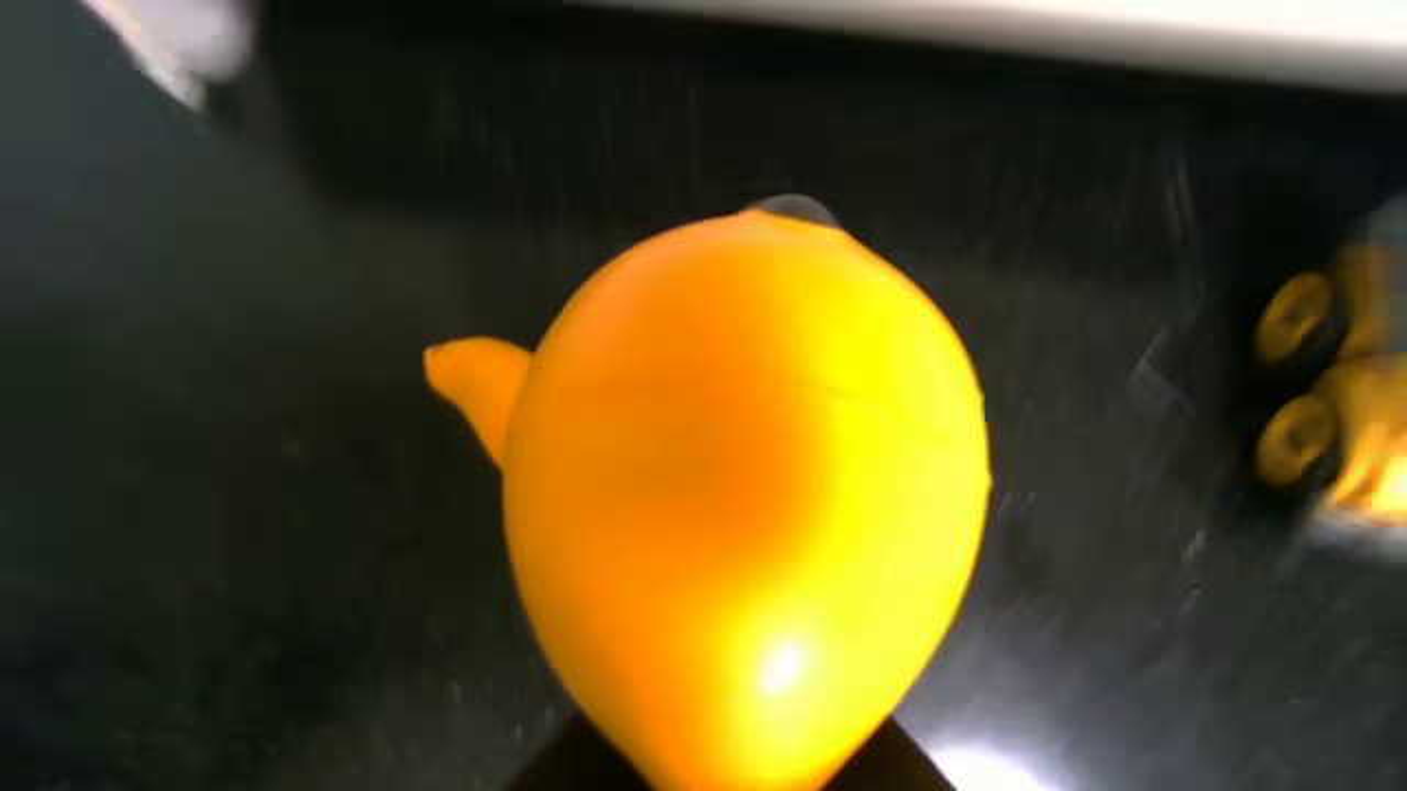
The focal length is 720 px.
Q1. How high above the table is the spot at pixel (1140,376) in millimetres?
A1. 0 mm

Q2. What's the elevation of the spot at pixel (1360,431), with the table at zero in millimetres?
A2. 39 mm

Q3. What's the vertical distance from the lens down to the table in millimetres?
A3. 248 mm

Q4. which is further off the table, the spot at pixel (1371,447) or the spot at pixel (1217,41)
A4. the spot at pixel (1217,41)

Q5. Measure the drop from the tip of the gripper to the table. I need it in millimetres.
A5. 146 mm

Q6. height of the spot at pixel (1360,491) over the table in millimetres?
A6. 34 mm

